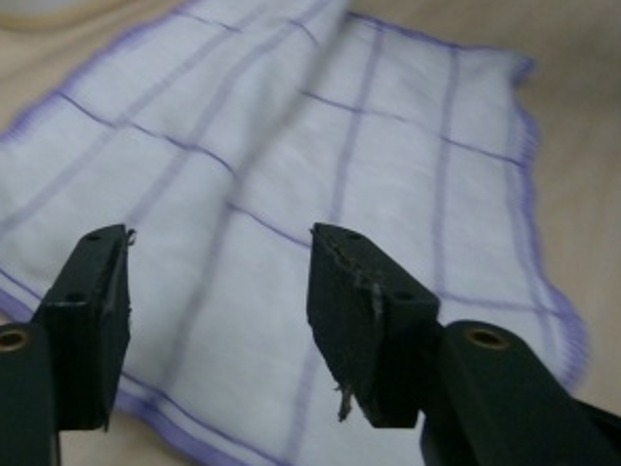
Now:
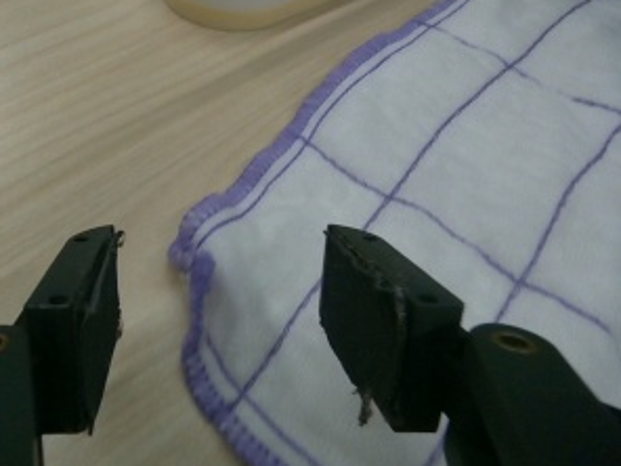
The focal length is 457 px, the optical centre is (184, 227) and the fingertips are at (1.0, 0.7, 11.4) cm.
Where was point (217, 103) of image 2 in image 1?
[13, 85]
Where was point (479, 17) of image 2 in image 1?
[218, 3]
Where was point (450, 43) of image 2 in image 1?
[190, 22]
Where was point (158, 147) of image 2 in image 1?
out of view
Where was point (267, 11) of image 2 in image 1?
[57, 14]
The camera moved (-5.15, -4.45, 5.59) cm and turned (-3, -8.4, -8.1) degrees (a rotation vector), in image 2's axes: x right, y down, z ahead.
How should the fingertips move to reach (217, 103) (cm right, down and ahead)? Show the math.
Match in image 1: (13, 85)
Lens distortion: small
With the camera's turn undone = (13, 85) rotated by (3, 8.4, 8.1) degrees = (106, 47)
Shift in x = 106 - 217 = -111 px
Pixels from centre = 106 - 184 = -78 px
Depth = (focal length * move right - pixels from centre * move ahead) / shift = (457 * (-5.15) - (-78) * 5.59) / (-111) = (-2353.55 - (-436.02)) / (-111) = -1917.53 / (-111) = 17.3 cm
Right of the camera = (x - centre x) * depth / focal length = (217 - 184) * 17.3 / 457 = 1.2 cm
Down from the camera = (y - centre y) * depth / focal length = (103 - 227) * 17.3 / 457 = -4.7 cm
Offset = (right, down, depth) - fingertips = (1.2, -4.7, 17.3) - (1.0, 0.7, 11.4) = (0.2, -5.4, 5.9) cm
Between the fingers? no
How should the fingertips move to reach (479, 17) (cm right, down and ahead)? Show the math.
Match in image 1: (218, 3)
Lens distortion: small
With the camera's turn undone = (218, 3) rotated by (3, 8.4, 8.1) degrees = (323, -22)
Shift in x = 323 - 479 = -156 px
Pixels from centre = 323 - 184 = 139 px
Depth = (focal length * move right - pixels from centre * move ahead) / shift = (457 * (-5.15) - 139 * 5.59) / (-156) = (-2353.55 - 777.01) / (-156) = -3130.56 / (-156) = 20.1 cm
Right of the camera = (x - centre x) * depth / focal length = (479 - 184) * 20.1 / 457 = 13.0 cm
Down from the camera = (y - centre y) * depth / focal length = (17 - 227) * 20.1 / 457 = -9.2 cm
Offset = (right, down, depth) - fingertips = (13.0, -9.2, 20.1) - (1.0, 0.7, 11.4) = (12.0, -9.9, 8.7) cm
Between the fingers? no
